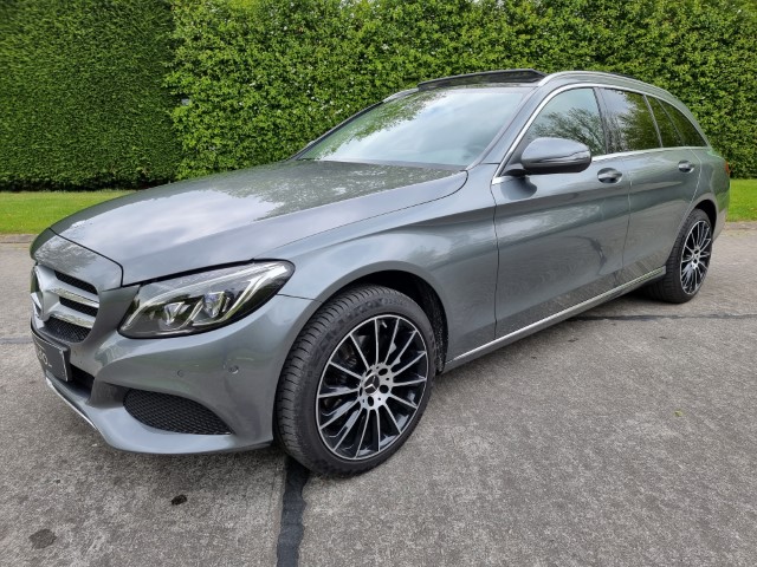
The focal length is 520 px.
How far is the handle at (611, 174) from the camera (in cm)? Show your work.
Endpoints: (597, 175), (622, 175)
True span: about 12.2 cm
Span in the image = 622 - 597 = 25 px
Depth = focal length * true span / span in the image = 520 * 12.2 / 25 = 253.8 cm
